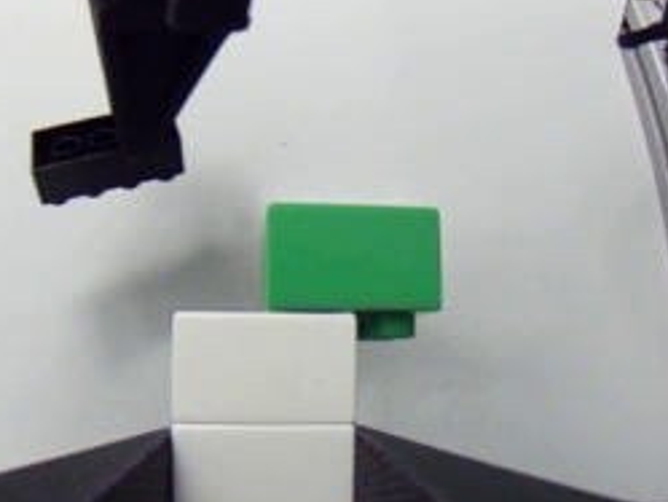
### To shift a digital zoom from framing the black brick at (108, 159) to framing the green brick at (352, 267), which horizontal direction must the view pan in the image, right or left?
right

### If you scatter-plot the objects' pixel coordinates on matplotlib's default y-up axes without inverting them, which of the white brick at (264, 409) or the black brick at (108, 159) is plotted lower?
the black brick

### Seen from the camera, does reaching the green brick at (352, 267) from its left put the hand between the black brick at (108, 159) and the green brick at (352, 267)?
yes

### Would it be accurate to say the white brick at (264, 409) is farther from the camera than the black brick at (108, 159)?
no

